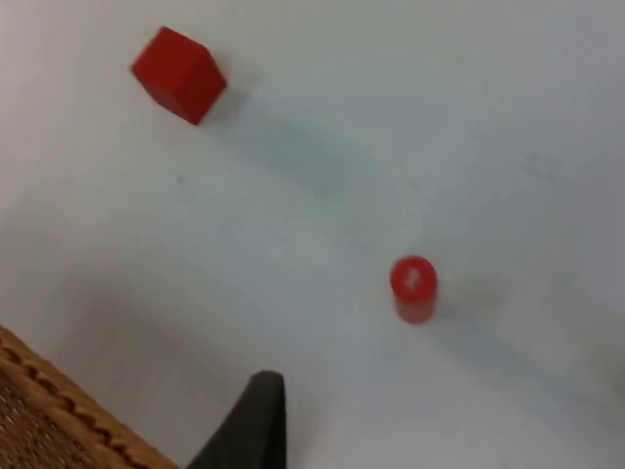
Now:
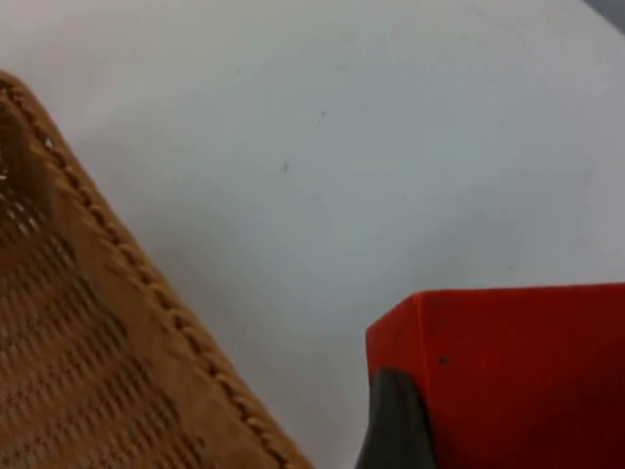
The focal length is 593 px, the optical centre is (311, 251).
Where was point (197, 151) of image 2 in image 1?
[99, 194]
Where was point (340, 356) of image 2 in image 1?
[281, 329]
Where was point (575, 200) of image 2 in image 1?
[465, 93]
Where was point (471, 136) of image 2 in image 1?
[345, 74]
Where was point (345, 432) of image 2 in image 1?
[305, 398]
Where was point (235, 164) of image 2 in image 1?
[136, 191]
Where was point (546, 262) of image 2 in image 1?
[452, 164]
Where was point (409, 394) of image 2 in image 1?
on the gripper
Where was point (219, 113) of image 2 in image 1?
[108, 151]
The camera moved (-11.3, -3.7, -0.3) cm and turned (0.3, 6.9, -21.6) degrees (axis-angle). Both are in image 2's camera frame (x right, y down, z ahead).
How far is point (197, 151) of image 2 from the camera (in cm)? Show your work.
In image 1: (99, 194)
Lens distortion: small
With the camera's turn undone = (99, 194) rotated by (-0.3, -6.9, 21.6) degrees = (54, 103)
Disparity in x = 54 - 197 = -143 px
Pixels from centre = 54 - 311 = -257 px
Depth = (focal length * move right - pixels from centre * move ahead) / disparity = (593 * (-11.3) - (-257) * (-0.3)) / (-143) = (-6700.9 - 77.1) / (-143) = -6778 / (-143) = 47.4 cm
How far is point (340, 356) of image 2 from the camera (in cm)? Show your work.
In image 1: (281, 329)
Lens distortion: small
With the camera's turn undone = (281, 329) rotated by (-0.3, -6.9, 21.6) degrees = (182, 303)
Disparity in x = 182 - 340 = -158 px
Pixels from centre = 182 - 311 = -129 px
Depth = (focal length * move right - pixels from centre * move ahead) / disparity = (593 * (-11.3) - (-129) * (-0.3)) / (-158) = (-6700.9 - 38.7) / (-158) = -6739.6 / (-158) = 42.7 cm
